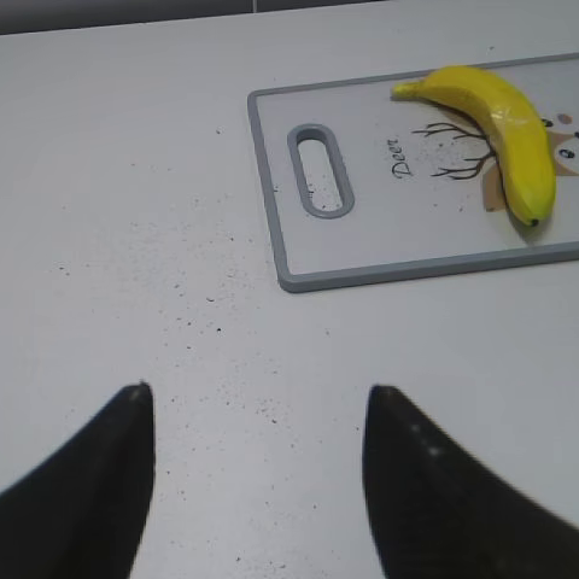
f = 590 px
With the camera unmoved, the horizontal direction the grey-rimmed white cutting board at (409, 222) must move in to be centred is left.
the on-screen vertical direction for getting the glossy yellow plastic banana to the grey-rimmed white cutting board at (409, 222) is down
With respect to the fingertips, the glossy yellow plastic banana shows up on the right side of the frame.
